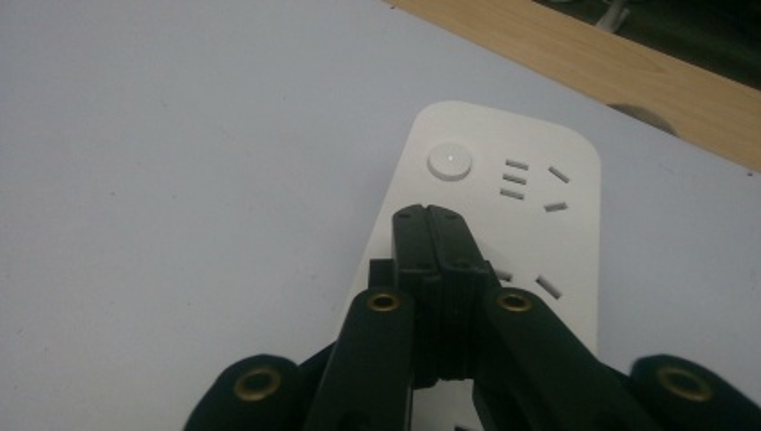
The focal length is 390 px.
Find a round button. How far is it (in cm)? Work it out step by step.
Position in the image: (447, 157)
Opposite edges: (435, 147), (463, 175)
Size in pixels = sqrt((463 - 435)^2 + (175 - 147)^2) = 40 px
Real size: about 1.4 cm
Depth = focal length * real size / size in pixels = 390 * 1.4 / 40 = 13.7 cm
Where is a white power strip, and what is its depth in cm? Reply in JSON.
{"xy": [498, 166], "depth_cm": 13.2}
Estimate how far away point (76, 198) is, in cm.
15.8
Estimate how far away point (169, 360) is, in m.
0.126
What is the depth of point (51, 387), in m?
0.121
